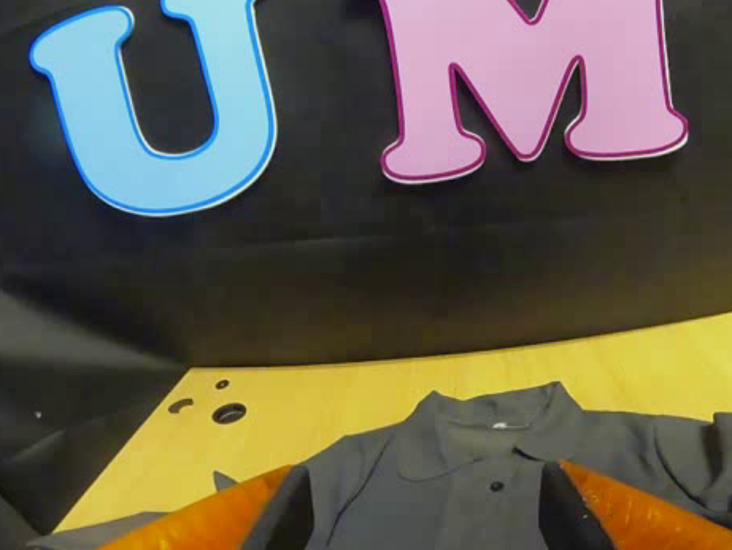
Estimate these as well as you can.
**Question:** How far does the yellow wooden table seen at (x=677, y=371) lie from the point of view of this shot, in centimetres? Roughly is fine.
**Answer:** approximately 57 centimetres

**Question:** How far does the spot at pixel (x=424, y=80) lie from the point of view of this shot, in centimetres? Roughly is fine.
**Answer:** approximately 49 centimetres

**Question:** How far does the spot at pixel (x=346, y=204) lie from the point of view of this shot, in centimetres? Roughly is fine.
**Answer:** approximately 59 centimetres

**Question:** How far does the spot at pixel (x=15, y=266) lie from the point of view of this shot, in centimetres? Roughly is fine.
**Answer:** approximately 70 centimetres

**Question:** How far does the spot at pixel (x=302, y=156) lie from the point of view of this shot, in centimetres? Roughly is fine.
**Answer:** approximately 56 centimetres

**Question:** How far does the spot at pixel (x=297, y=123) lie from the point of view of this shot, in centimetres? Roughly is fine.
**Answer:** approximately 54 centimetres

